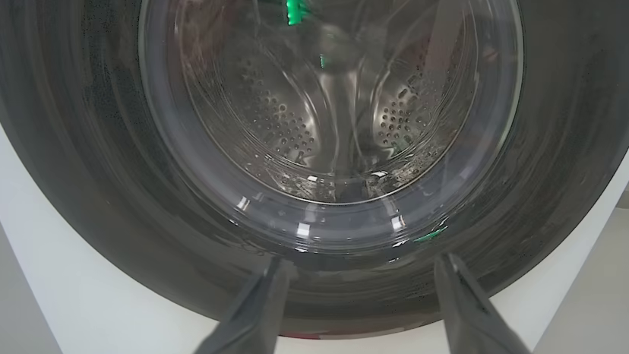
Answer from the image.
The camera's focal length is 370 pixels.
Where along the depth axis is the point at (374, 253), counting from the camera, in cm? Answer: Approx. 39.5 centimeters.
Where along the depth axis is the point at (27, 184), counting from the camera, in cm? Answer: Approx. 34.6 centimeters.
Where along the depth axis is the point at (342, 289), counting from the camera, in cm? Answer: Approx. 39.6 centimeters.
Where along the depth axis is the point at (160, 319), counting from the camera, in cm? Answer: Approx. 41.4 centimeters.
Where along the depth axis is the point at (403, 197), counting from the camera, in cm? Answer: Approx. 39.8 centimeters.
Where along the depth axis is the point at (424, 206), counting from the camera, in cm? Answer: Approx. 38.9 centimeters.
